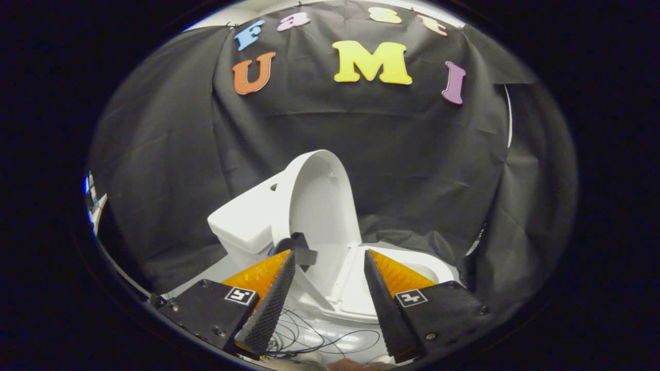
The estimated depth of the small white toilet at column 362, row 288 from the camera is 39.3 centimetres.
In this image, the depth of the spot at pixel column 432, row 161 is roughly 87.7 centimetres.
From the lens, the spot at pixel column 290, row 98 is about 78.6 centimetres away.
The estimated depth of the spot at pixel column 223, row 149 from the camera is 94.2 centimetres.
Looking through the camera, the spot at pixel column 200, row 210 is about 84.8 centimetres away.
